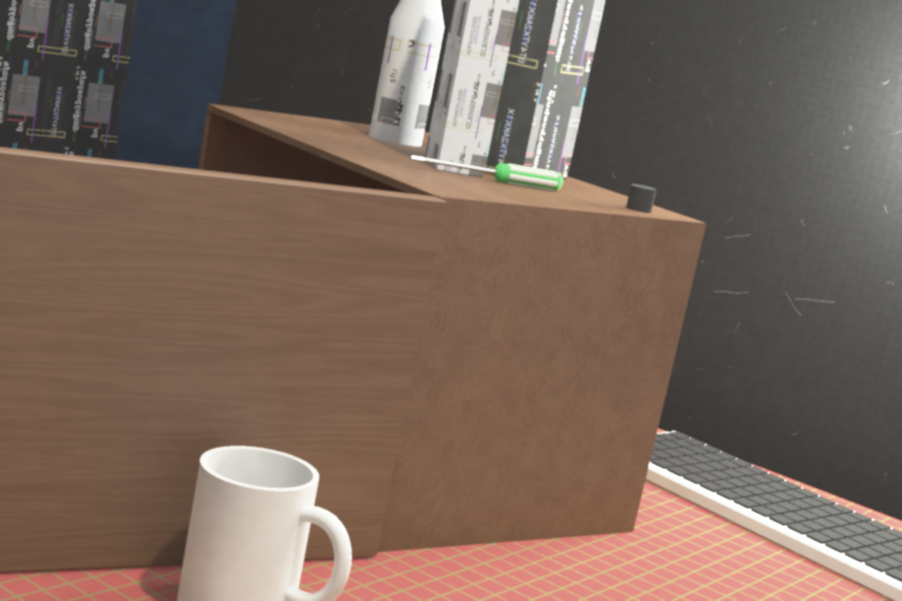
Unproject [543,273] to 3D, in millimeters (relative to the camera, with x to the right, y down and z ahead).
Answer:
(67, -19, 1030)

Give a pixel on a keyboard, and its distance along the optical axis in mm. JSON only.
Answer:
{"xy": [781, 512], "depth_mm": 1236}

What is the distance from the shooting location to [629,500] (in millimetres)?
1149

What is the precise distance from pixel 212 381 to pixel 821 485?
0.793 meters

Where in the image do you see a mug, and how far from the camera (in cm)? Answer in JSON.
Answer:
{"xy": [256, 529], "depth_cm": 83.9}

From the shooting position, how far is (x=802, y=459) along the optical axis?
1.482 m

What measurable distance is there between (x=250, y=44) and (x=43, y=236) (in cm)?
115.4

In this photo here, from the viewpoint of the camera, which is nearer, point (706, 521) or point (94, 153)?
point (706, 521)

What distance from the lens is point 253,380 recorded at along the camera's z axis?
915 millimetres

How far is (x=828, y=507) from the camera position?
1.276 meters

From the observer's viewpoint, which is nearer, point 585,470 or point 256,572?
point 256,572

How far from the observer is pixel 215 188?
2.840ft

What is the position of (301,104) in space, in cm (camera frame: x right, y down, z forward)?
(-19.8, -25.9, 188.1)

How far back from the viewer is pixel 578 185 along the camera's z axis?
1.197 metres

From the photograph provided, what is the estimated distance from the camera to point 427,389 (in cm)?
100.0

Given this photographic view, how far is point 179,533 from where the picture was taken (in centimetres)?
91.9

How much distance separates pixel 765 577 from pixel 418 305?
0.379 m

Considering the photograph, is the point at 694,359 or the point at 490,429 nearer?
the point at 490,429

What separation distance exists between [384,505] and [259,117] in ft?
1.303
